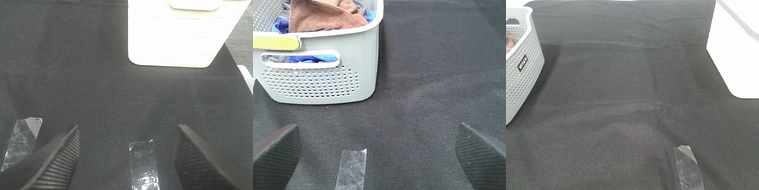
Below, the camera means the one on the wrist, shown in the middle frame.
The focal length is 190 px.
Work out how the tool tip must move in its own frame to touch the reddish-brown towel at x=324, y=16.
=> 124 millimeters left, 62 millimeters up, 401 millimeters forward
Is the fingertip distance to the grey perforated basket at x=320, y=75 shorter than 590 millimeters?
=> Yes
